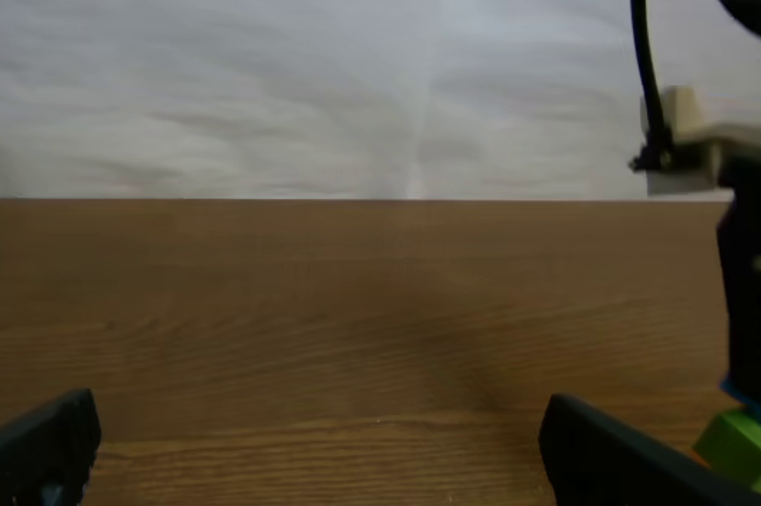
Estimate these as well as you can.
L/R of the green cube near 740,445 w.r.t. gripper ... Right
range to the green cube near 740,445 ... 22.1 cm
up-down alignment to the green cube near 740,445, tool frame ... Down: 10.8 cm
